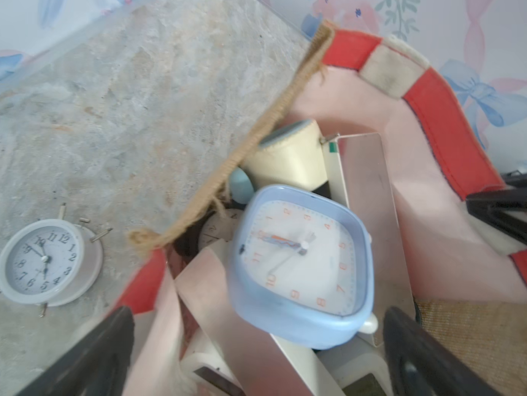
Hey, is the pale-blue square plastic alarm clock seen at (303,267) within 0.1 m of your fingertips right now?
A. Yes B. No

A. Yes

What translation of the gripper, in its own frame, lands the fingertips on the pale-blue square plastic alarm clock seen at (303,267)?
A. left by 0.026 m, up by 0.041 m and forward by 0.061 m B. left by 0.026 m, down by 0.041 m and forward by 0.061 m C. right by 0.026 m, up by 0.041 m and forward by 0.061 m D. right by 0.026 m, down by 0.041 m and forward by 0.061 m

D. right by 0.026 m, down by 0.041 m and forward by 0.061 m

